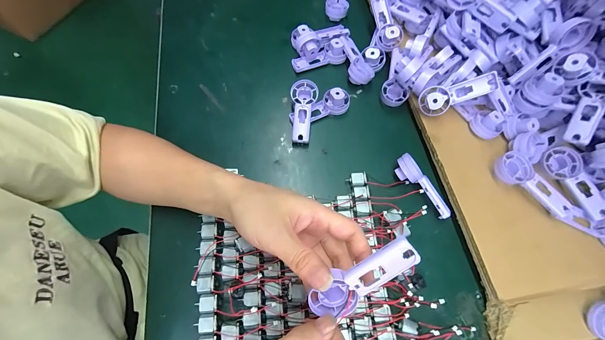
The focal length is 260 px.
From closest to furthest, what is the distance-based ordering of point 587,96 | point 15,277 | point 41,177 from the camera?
1. point 15,277
2. point 41,177
3. point 587,96

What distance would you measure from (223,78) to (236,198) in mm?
260

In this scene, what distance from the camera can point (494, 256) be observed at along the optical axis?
0.30 metres

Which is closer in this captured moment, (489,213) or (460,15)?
(489,213)

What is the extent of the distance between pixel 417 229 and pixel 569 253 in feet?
0.54

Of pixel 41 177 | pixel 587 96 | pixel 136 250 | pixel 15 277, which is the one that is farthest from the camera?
pixel 136 250

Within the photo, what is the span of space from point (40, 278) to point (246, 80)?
0.34 meters

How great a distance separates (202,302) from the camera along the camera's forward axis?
289 millimetres

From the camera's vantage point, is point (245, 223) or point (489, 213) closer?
point (245, 223)

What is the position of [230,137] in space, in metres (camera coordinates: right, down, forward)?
(-0.106, -0.047, 0.385)

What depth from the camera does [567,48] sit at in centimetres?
32.9

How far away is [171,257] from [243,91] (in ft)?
0.86

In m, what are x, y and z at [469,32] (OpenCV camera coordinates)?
(0.222, -0.182, 0.348)

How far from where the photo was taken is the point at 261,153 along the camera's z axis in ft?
1.23

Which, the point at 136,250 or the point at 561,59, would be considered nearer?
the point at 561,59

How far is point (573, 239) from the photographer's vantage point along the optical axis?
0.31 metres

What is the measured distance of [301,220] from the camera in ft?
0.74

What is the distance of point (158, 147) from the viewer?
29.7 cm

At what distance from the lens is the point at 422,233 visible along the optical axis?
13.22 inches

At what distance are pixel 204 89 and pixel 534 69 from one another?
46.2 cm

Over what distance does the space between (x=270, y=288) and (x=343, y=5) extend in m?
0.47

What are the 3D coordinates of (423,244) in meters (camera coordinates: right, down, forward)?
(0.153, 0.095, 0.333)

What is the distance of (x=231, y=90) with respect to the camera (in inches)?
16.41
